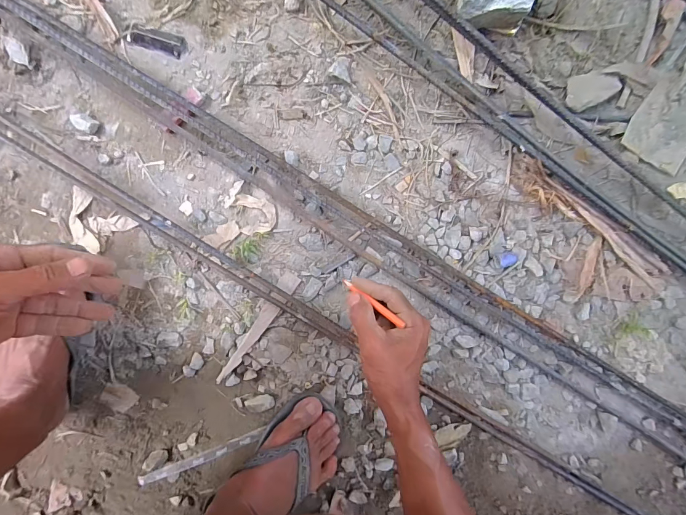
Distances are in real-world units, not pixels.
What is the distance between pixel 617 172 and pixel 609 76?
0.13 metres

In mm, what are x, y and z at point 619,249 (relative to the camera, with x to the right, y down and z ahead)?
(388, -12, 503)

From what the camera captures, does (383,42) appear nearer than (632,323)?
Yes

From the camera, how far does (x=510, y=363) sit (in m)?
0.52

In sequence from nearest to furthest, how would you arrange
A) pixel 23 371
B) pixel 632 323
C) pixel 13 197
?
pixel 23 371, pixel 13 197, pixel 632 323

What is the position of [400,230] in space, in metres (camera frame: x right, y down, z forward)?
(0.081, -0.038, 0.507)

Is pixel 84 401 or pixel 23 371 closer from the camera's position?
pixel 23 371

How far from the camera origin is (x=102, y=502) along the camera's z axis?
538mm

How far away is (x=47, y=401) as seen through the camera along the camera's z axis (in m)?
0.41

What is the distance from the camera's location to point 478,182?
1.647 ft

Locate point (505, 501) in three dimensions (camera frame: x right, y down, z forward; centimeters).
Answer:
(24.8, 37.3, 54.8)

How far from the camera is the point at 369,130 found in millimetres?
487

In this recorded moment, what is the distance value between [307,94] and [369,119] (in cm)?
8.8

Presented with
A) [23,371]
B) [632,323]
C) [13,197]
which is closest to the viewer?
[23,371]

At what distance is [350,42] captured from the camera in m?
0.47

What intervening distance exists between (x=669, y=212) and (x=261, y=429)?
2.149 feet

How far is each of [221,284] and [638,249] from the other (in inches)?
23.14

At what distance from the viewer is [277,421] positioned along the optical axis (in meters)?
0.52

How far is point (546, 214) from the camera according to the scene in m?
0.50

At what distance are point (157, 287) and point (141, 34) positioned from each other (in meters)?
0.33

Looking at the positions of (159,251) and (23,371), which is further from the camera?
(159,251)

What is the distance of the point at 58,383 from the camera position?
430 millimetres

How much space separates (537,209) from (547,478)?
0.41 m
